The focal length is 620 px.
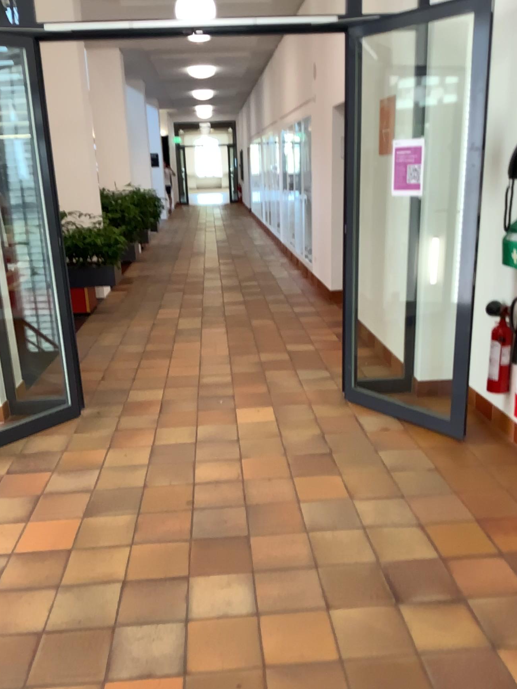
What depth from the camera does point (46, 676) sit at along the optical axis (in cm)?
201

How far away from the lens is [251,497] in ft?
10.1

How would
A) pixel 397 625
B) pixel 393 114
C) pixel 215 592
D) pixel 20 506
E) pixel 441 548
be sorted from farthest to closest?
pixel 393 114 > pixel 20 506 > pixel 441 548 > pixel 215 592 > pixel 397 625

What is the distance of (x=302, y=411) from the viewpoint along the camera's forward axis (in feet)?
13.7

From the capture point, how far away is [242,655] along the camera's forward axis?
6.84 feet

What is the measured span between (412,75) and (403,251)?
1137 millimetres

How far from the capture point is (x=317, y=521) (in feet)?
9.39

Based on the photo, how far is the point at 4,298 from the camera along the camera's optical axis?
4000mm

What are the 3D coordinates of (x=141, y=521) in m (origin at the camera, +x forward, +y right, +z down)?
(2.89, -0.54, 0.82)

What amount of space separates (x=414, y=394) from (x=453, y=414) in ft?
2.14

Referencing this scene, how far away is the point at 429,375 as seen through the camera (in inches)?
170

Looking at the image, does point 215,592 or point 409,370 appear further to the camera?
point 409,370

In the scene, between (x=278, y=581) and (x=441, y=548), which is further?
(x=441, y=548)

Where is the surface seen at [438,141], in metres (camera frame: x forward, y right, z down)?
(3.91, 1.13, -1.27)

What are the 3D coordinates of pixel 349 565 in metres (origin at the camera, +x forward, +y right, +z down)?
(2.53, 0.37, 0.90)

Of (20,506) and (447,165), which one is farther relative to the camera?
(447,165)

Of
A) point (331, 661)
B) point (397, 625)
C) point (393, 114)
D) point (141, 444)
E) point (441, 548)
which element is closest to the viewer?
point (331, 661)

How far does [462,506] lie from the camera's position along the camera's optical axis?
2946 mm

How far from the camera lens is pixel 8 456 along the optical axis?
362cm

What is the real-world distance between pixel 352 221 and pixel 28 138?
2009 mm

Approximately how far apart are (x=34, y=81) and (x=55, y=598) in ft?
9.04

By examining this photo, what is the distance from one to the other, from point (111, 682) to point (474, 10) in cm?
328

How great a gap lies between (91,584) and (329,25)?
322 cm
